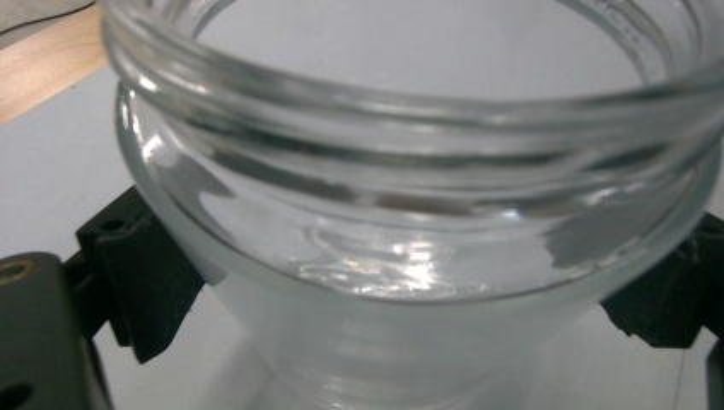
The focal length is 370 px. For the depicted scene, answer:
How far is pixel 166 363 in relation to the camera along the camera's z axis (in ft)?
0.412

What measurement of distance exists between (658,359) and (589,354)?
24 mm

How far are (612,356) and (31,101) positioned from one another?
30.5cm

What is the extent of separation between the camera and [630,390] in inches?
4.89

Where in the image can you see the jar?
(410, 214)

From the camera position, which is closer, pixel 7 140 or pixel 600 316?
pixel 600 316

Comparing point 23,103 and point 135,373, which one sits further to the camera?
point 23,103

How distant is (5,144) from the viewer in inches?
6.75

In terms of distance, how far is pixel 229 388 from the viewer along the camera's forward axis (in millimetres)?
122

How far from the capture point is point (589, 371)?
127 mm

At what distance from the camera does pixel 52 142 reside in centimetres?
17.3

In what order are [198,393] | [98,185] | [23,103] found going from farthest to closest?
[23,103] > [98,185] > [198,393]

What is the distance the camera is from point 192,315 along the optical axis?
0.441 feet

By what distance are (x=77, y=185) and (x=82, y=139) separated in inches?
1.08

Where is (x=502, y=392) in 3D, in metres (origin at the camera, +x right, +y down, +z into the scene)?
(0.042, 0.056, 0.110)

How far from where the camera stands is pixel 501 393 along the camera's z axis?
0.107 metres

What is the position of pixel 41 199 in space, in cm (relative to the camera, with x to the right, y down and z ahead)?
(-13.7, -0.3, 15.8)

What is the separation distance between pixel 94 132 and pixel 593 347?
23.3 centimetres
